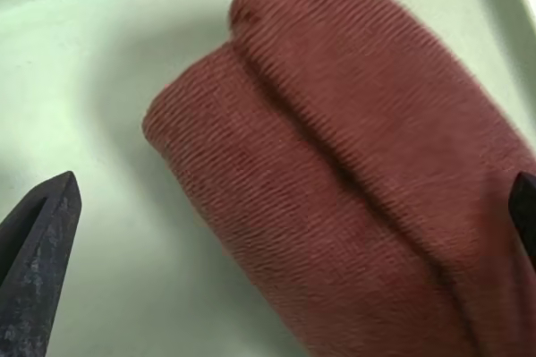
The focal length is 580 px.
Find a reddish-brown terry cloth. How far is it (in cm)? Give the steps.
Pixel: (340, 146)
Opposite edges: (289, 327), (523, 143)
Span in pixels = √((523 − 289)² + (327 − 143)²) = 298 px
Physical span ≈ 7.3 cm
Distance from the camera = focal length × physical span ÷ span in pixels = 580 × 7.3 ÷ 298 = 14.2 cm
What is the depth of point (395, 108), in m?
0.13
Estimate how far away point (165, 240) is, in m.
0.17
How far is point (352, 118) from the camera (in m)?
0.13
